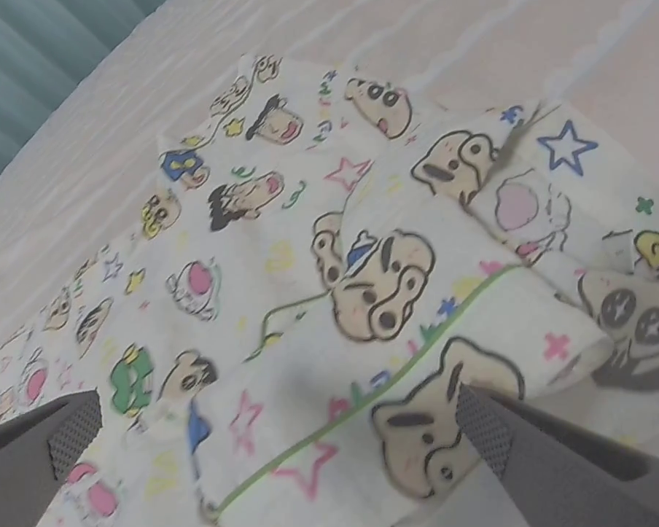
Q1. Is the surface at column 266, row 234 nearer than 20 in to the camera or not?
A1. Yes

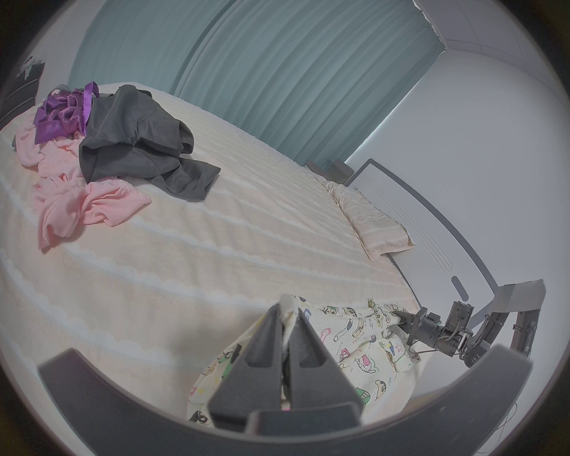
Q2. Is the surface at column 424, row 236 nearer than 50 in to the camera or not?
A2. Yes

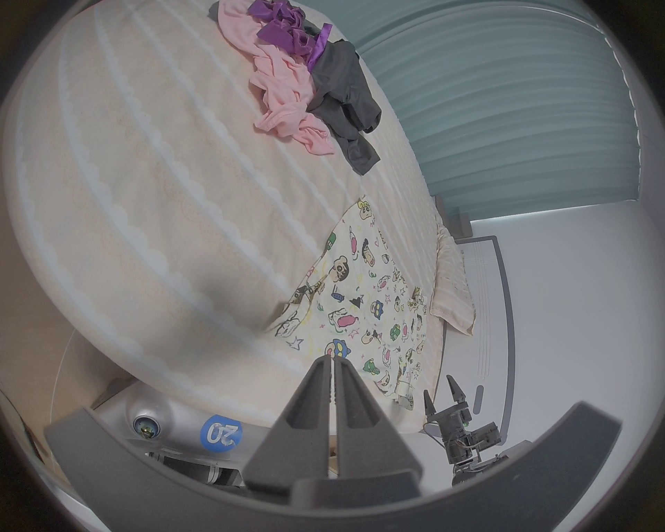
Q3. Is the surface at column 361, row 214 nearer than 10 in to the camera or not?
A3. No

